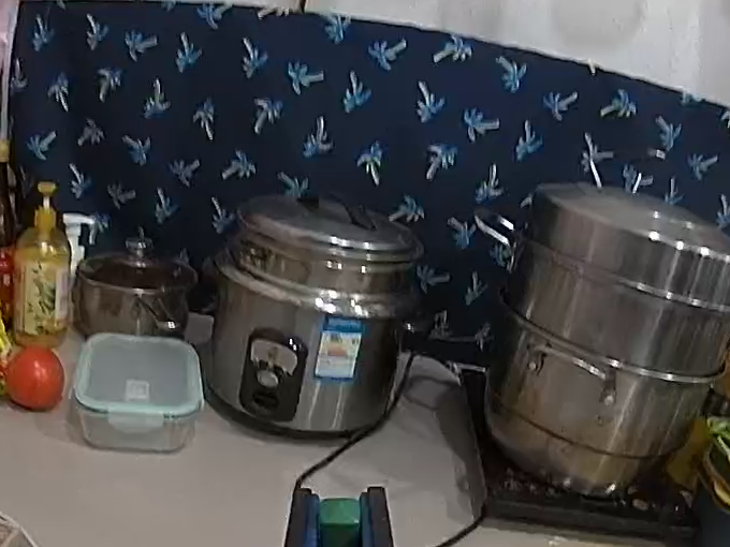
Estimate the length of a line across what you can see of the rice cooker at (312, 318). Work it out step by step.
True span ≈ 22.7 cm
Edge pixels: (217, 304), (404, 333)
Apparent span = √((404 - 217)² + (333 - 304)²) = 189 px
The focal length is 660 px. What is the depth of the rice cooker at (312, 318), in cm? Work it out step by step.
Distance = focal length × true span / apparent span = 660 × 22.7 / 189 = 79.3 cm
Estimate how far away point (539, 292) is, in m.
0.694
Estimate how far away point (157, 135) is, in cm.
98.8
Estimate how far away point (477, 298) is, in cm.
106.1
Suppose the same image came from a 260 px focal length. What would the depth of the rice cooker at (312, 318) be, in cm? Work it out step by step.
Distance = focal length × true span / apparent span = 260 × 22.7 / 189 = 31.2 cm
